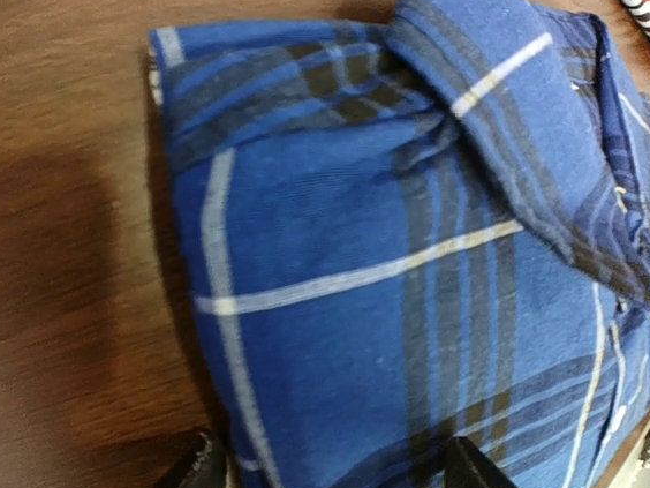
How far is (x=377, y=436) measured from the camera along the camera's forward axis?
0.256 feet

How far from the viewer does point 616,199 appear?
102 mm

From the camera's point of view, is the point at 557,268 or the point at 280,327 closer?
the point at 280,327

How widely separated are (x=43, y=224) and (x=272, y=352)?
2.33 inches

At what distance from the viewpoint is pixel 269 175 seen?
7.0 centimetres

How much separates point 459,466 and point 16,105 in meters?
0.130

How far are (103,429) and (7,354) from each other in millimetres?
30

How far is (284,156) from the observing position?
0.231ft

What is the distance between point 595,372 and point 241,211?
12.1cm

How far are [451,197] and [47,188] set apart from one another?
90mm

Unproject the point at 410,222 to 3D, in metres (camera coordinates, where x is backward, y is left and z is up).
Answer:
(-0.077, -0.017, 0.004)

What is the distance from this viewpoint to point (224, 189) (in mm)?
68

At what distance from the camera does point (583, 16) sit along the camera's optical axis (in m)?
0.142

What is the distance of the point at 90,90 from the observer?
7.4 cm

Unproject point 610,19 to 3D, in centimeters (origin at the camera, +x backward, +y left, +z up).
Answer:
(-20.8, -21.7, 17.6)

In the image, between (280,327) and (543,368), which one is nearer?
(280,327)

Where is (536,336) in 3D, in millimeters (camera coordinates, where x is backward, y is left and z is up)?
(-92, -57, -25)

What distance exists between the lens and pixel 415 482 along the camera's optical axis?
0.083 metres

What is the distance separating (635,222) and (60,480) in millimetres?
204

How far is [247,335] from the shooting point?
7.0 cm
